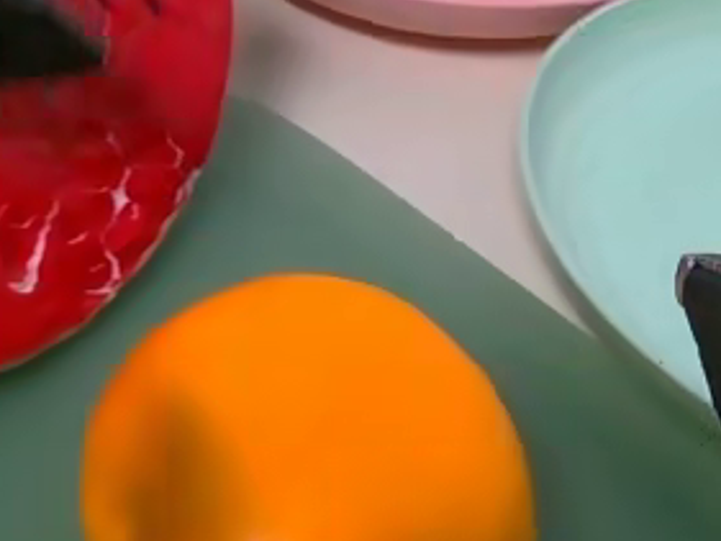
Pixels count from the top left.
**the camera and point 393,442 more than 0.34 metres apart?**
nope

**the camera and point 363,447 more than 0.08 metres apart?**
yep

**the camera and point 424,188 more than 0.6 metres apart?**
nope

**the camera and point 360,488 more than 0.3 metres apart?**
nope

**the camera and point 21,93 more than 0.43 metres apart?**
nope

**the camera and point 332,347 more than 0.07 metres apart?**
yep

